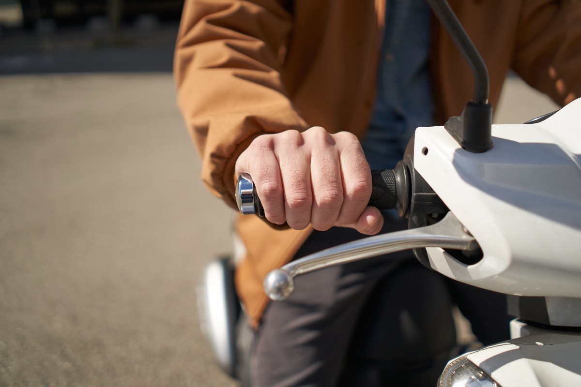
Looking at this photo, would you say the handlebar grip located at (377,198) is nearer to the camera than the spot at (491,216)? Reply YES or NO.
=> NO
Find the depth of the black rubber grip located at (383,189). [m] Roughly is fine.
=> It's 0.58 m away.
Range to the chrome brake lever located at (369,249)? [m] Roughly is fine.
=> The depth is 0.52 m.
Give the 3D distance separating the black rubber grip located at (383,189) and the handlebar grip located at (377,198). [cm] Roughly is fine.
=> ~1 cm
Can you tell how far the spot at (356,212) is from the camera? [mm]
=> The depth is 570 mm.
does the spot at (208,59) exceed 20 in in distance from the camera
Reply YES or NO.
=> YES
